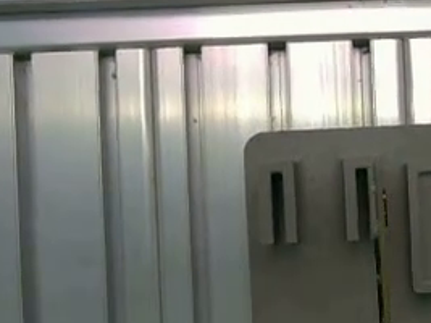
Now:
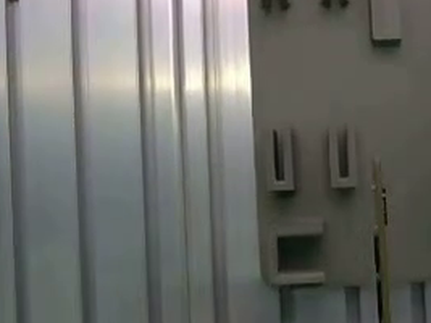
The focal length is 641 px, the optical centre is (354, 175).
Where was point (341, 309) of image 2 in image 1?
out of view
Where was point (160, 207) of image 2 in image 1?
out of view
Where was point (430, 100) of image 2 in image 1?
out of view
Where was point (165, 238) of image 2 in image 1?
out of view
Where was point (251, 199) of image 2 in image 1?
out of view
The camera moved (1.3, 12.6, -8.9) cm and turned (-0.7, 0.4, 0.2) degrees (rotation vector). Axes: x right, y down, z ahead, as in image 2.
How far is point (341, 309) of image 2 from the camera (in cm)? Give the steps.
Same point in image 1: out of view, so can't triangulate
Depth by eye ≈ 38.8 cm
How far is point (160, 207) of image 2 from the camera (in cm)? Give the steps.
Same point in image 1: out of view, so can't triangulate
Depth by eye ≈ 38.7 cm
